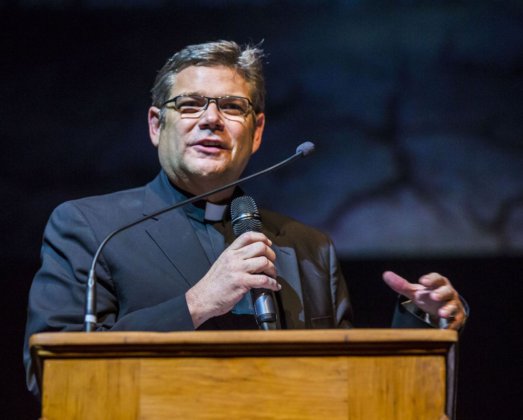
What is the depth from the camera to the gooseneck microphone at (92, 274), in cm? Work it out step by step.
Edges: (85, 330), (313, 144)
Actual size across the view ≈ 38.9 cm
Size in the image = √((313 - 85)² + (330 - 144)²) = 294 px
Focal length ≈ 1830 px
Distance = focal length × actual size / size in the image = 1830 × 38.9 / 294 = 242.1 cm
